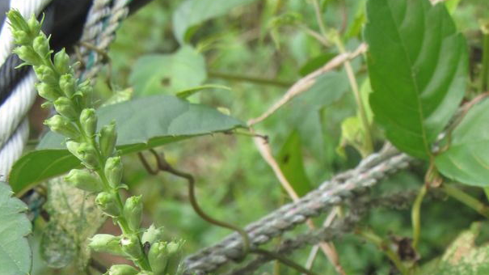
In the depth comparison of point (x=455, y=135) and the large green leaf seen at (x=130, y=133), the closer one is the large green leaf seen at (x=130, y=133).
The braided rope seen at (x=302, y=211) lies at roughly 14.3 in from the camera.
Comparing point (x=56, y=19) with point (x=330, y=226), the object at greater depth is point (x=330, y=226).
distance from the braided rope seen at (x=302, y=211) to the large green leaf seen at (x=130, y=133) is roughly 2.8 in
